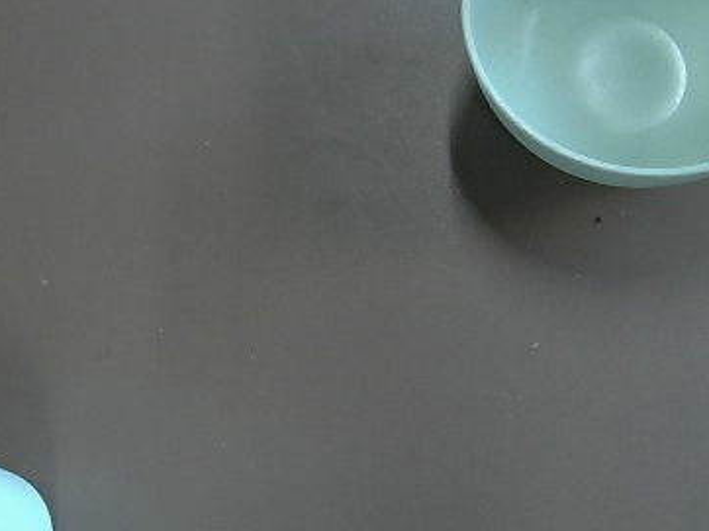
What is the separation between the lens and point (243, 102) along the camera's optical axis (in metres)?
0.400

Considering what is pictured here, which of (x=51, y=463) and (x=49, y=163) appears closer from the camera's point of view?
(x=51, y=463)

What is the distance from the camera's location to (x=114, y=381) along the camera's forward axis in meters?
0.372

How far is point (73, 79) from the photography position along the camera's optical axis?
412mm

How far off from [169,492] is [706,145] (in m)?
0.249

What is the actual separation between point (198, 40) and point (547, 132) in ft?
0.533

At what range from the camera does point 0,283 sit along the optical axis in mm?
389

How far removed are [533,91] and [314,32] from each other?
0.103 meters

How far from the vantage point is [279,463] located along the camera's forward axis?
0.356 meters

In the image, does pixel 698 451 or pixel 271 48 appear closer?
pixel 698 451

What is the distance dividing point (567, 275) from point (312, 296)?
103 millimetres

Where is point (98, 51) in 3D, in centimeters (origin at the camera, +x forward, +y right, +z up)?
(41.5, -11.7, 9.8)

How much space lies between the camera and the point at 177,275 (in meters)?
0.382

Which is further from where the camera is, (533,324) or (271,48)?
(271,48)

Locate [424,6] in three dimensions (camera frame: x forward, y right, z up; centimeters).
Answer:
(40.4, 3.1, 11.5)

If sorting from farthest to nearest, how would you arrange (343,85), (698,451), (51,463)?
(343,85)
(51,463)
(698,451)

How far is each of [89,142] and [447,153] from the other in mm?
159

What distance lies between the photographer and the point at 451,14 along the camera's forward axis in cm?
40.2

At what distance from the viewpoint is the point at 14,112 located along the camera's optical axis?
41.1cm

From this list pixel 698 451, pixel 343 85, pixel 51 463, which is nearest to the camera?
pixel 698 451

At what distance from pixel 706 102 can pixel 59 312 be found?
0.279m

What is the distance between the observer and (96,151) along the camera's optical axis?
40.1cm

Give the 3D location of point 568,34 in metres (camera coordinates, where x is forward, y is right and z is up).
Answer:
(0.382, 0.090, 0.097)
